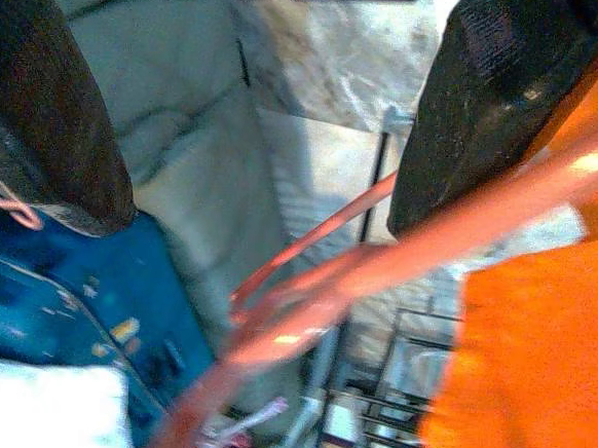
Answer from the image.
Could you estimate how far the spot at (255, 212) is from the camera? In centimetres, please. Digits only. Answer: 89.9
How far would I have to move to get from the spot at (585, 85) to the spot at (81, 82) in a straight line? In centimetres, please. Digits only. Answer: 8.5
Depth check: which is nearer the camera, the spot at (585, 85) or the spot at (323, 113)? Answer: spot at (585, 85)
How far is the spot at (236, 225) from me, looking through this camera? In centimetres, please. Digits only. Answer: 79.6
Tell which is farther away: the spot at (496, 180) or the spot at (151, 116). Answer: spot at (151, 116)
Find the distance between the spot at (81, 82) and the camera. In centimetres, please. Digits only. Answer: 8.0
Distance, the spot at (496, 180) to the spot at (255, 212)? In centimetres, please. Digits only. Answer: 84.1
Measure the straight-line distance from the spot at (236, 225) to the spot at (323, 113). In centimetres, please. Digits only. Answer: 33.6
